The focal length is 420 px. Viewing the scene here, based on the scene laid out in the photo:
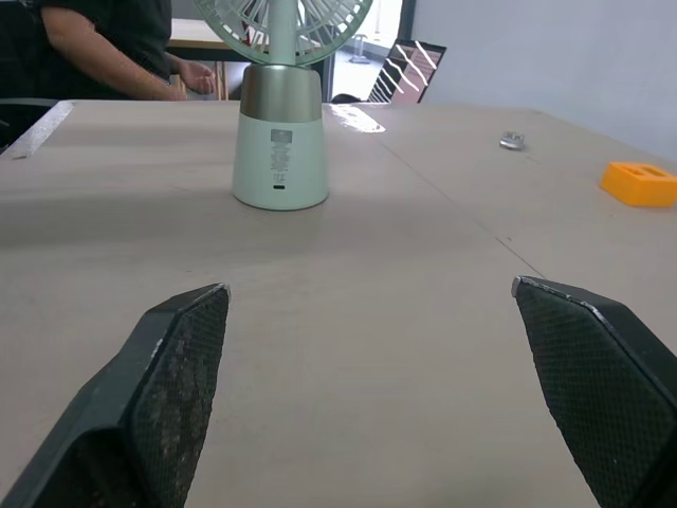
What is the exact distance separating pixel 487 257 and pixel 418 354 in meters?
0.12

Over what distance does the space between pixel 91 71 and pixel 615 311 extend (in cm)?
103.0

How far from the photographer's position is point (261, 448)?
149 millimetres

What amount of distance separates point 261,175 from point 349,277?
4.59 inches

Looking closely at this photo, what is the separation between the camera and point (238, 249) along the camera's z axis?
269 mm

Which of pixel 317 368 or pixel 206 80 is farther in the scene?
pixel 206 80

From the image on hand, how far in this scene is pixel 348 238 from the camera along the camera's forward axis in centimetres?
29.3

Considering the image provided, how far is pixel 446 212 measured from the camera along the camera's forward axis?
0.35 metres

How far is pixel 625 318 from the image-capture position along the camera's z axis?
69mm

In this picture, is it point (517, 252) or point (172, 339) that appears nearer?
point (172, 339)

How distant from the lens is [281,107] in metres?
0.30

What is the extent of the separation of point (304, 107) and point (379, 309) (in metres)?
0.16

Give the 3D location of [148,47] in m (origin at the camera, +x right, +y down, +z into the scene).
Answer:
(-0.406, -0.448, 0.898)

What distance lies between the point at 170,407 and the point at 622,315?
7.6 cm

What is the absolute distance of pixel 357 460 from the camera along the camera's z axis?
0.15 meters

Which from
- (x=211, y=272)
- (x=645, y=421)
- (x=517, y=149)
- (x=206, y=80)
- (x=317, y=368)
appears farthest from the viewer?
(x=206, y=80)

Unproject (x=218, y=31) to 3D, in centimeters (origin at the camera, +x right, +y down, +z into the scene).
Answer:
(-8.2, -15.4, 28.7)

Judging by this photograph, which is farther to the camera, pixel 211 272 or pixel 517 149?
pixel 517 149

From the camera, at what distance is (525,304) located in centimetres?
9.6

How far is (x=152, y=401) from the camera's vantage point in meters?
0.06

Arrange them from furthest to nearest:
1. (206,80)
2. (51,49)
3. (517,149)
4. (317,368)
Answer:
(206,80) → (51,49) → (517,149) → (317,368)

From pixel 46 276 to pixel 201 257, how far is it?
81 mm

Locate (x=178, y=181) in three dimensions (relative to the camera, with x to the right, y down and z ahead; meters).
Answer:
(-0.133, -0.061, 0.350)
